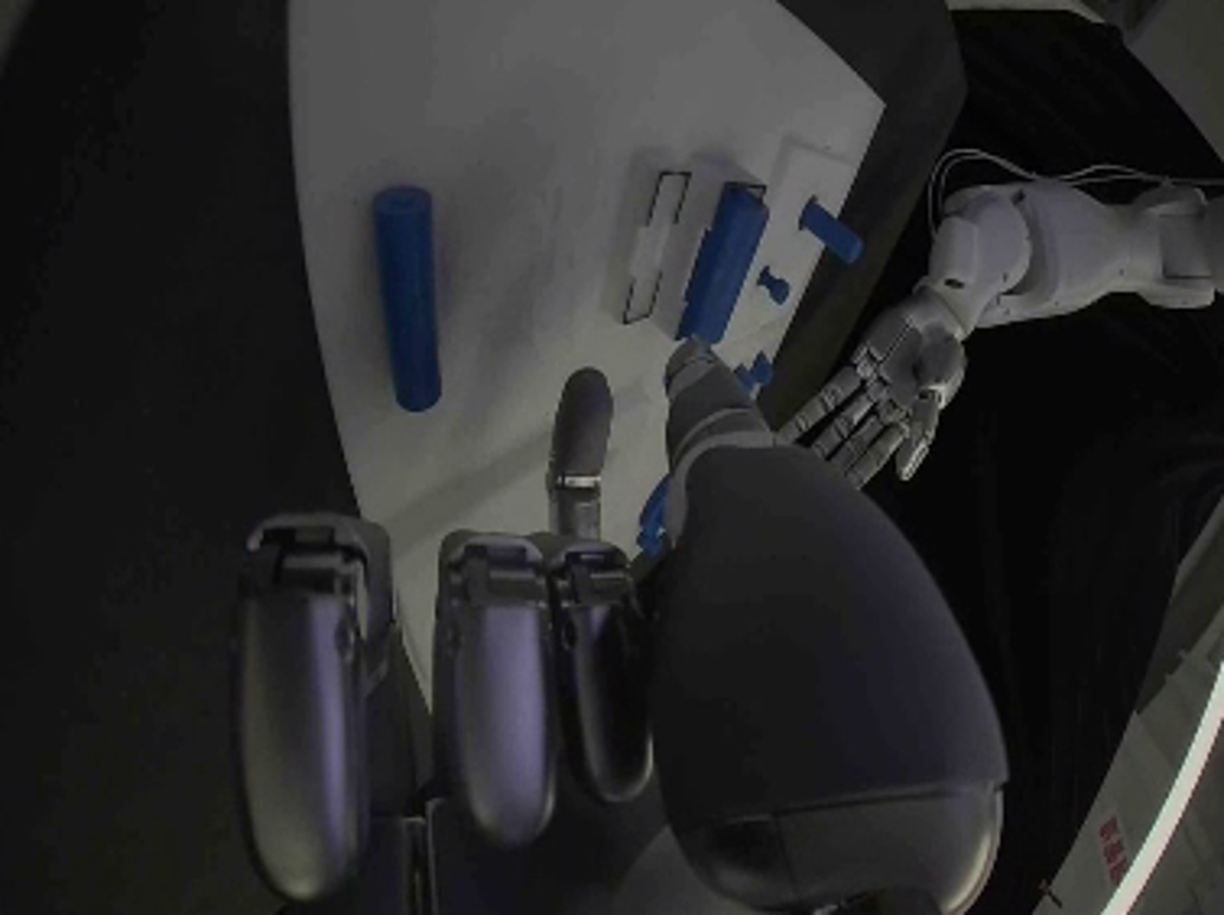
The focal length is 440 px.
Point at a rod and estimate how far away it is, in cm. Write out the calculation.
Pixel: (407, 296)
Edge pixels: (399, 186), (414, 410)
Size in the image = √((414 − 399)² + (410 − 186)²) = 225 px
Physical size ≈ 5.0 cm
Depth = focal length × physical size ÷ size in the image = 440 × 5.0 ÷ 225 = 9.8 cm
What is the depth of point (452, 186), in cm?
9.9
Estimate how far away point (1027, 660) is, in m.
0.714
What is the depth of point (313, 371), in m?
0.100
